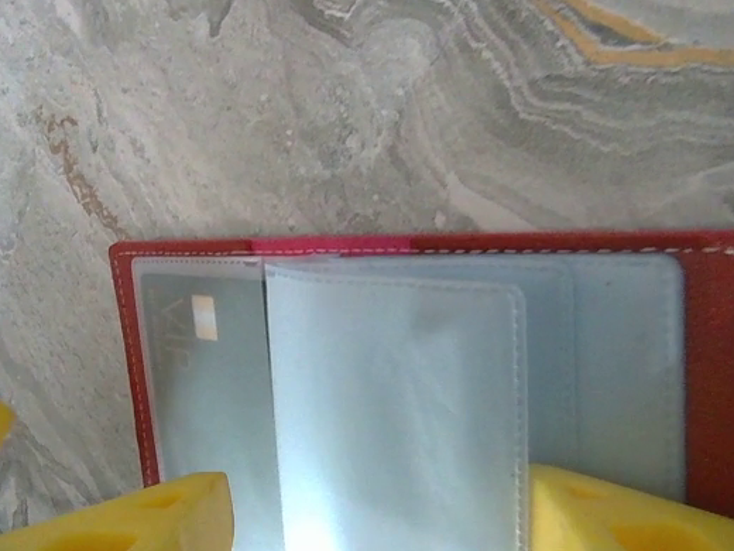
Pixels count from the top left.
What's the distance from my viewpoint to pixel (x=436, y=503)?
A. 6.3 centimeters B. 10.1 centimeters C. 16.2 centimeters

B

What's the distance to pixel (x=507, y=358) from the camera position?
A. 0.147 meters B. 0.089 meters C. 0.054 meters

B

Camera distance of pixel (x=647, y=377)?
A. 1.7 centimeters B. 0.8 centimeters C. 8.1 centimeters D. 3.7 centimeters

C

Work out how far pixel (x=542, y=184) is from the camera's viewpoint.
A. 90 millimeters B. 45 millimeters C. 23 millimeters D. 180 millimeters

A

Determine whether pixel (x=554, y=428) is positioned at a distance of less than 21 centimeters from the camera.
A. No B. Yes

B

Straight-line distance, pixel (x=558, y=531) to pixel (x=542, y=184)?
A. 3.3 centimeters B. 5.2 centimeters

B

